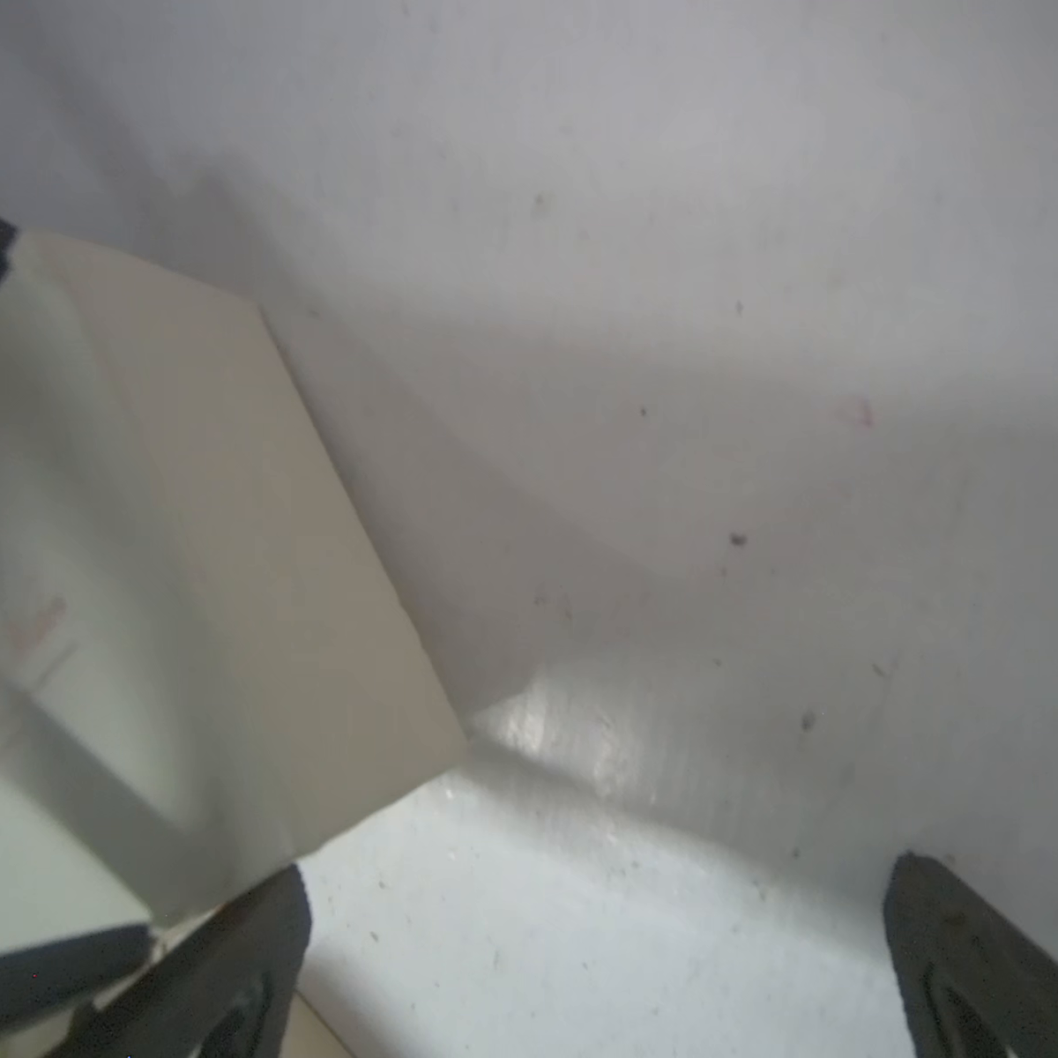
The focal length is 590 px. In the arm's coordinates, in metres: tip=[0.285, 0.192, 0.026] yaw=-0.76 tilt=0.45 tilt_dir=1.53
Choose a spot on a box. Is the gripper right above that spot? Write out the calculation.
Box: at (148, 566)
Spot straight below the gripper: (585, 828)
Offset right in the image: about -0.055 m
Offset up in the image: about 0.049 m
Image right, in the arm's axes = (cos(yaw), sin(yaw)) = (cos(-0.76), sin(-0.76)) = (0.725, -0.689)
Image up, in the arm's axes = (-sin(yaw), cos(yaw)) = (0.689, 0.725)
Move = offset right * image right + offset up * image up = -0.055 * (0.725, -0.689) + 0.049 * (0.689, 0.725) = (-0.006, 0.073) m
New position = tip + move = (0.285, 0.192) + (-0.006, 0.073) = (0.279, 0.265) m
Distance to move = sqrt((-0.006)^2 + 0.073^2) = 0.073 m
Lined up (within 0.02 m)? 0.073 >= 0.02, so no
